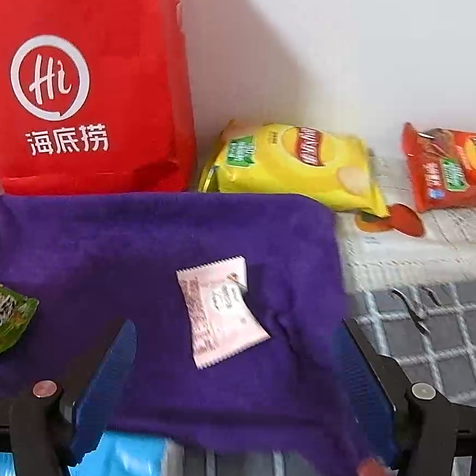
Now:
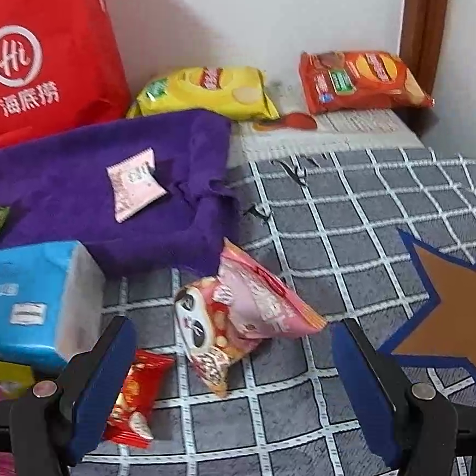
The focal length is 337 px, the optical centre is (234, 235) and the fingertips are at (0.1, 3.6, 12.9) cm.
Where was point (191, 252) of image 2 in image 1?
[316, 455]
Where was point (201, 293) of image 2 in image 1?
out of view
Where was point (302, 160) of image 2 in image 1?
[423, 294]
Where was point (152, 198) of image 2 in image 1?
[247, 344]
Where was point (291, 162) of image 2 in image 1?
[411, 296]
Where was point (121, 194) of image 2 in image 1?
[201, 325]
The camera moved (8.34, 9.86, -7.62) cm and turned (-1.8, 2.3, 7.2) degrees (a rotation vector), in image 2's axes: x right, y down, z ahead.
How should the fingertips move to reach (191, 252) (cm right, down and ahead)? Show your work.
Same point in image 1: (316, 455)
Lens distortion: too large to triangulate
Depth ≈ 23.8 cm
Right of the camera = (x - centre x) * depth / focal length = (191 - 234) * 23.8 / 337 = -3.0 cm
Down from the camera = (y - centre y) * depth / focal length = (252 - 235) * 23.8 / 337 = 1.2 cm
Offset = (right, down, depth) - fingertips = (-3.0, 1.2, 23.8) - (0.1, 3.6, 12.9) = (-3.1, -2.4, 10.9) cm
Between the fingers? no
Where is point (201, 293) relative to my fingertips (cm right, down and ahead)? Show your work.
Same point in image 1: out of view, so can't triangulate
Depth ≈ 18.8 cm
Right of the camera = (x - centre x) * depth / focal length = (201 - 234) * 18.8 / 337 = -1.8 cm
Down from the camera = (y - centre y) * depth / focal length = (293 - 235) * 18.8 / 337 = 3.2 cm
Offset = (right, down, depth) - fingertips = (-1.8, 3.2, 18.8) - (0.1, 3.6, 12.9) = (-1.9, -0.4, 5.9) cm
Between the fingers? no
